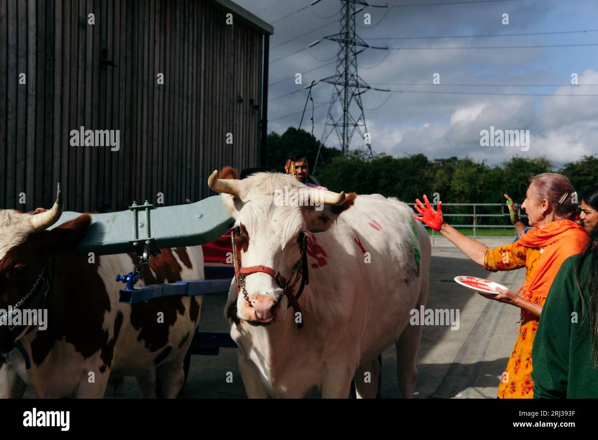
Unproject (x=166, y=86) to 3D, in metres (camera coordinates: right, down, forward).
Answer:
(-2.37, -2.39, 8.83)

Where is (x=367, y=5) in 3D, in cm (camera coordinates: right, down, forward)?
(420, -1320, 3031)

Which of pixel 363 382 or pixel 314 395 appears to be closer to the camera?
pixel 363 382

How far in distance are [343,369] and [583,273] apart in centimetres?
182

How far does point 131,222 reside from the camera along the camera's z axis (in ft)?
9.02

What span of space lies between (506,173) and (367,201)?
28.7 meters

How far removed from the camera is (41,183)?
6.41m

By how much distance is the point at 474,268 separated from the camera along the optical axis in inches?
580

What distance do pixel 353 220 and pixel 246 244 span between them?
1.70 metres

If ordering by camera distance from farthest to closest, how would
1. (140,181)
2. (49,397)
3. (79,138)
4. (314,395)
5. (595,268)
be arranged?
(140,181) > (79,138) > (314,395) > (49,397) > (595,268)

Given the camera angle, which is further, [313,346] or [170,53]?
[170,53]

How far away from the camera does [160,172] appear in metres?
8.84

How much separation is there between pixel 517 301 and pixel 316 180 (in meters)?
3.34

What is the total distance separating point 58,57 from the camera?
21.5 ft

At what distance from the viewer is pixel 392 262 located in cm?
404

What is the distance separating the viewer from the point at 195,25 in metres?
9.48

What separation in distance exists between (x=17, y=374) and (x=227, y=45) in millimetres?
8904

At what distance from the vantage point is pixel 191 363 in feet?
21.0

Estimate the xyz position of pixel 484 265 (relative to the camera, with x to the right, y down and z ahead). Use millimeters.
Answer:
(1210, 298, 3215)

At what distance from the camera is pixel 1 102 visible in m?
5.83

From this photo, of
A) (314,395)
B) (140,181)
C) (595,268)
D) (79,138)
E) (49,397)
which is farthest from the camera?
(140,181)

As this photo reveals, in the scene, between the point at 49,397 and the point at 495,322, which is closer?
the point at 49,397

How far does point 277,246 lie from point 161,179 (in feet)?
22.6
